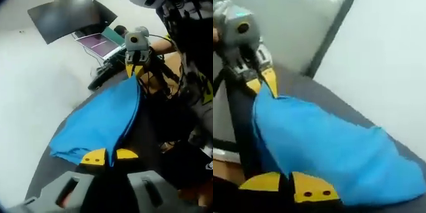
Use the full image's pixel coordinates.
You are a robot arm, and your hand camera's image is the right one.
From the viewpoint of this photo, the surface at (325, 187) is 0.092 metres away.
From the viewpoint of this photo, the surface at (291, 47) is 1.139 metres away.
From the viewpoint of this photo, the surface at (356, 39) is 1.058 metres away.
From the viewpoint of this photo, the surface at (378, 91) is 0.880 metres away.
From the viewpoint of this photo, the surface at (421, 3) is 0.735 metres away.
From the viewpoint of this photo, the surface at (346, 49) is 1.111 metres away.
